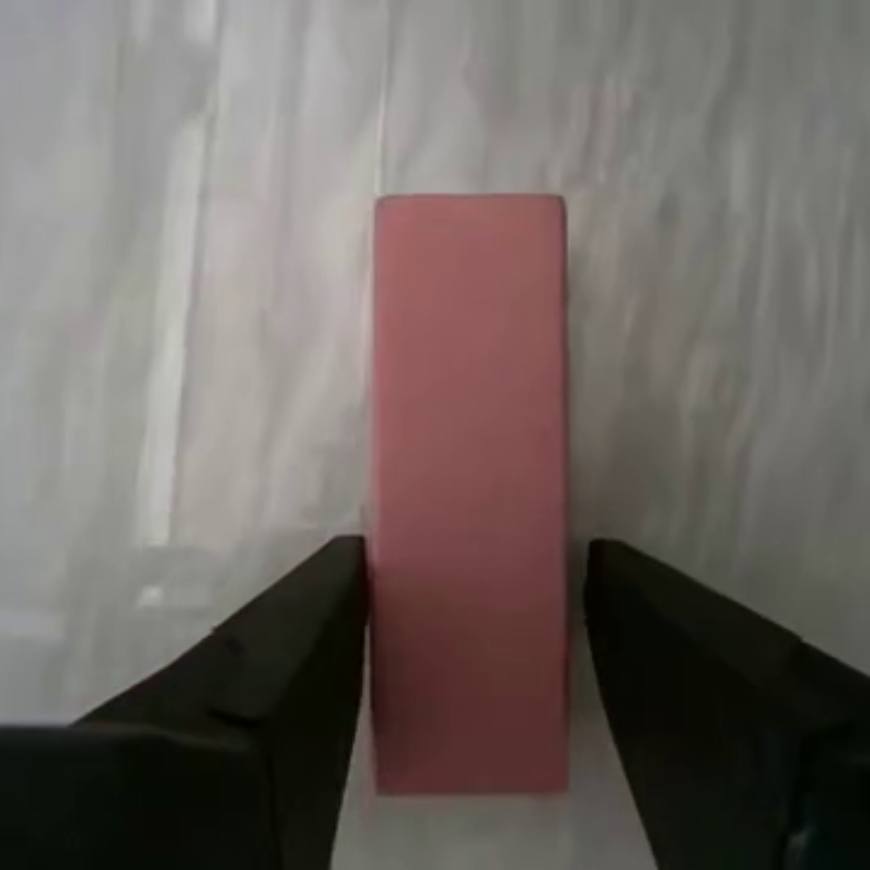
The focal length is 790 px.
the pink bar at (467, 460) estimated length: 6.9 centimetres.
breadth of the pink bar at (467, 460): 2.2 centimetres.
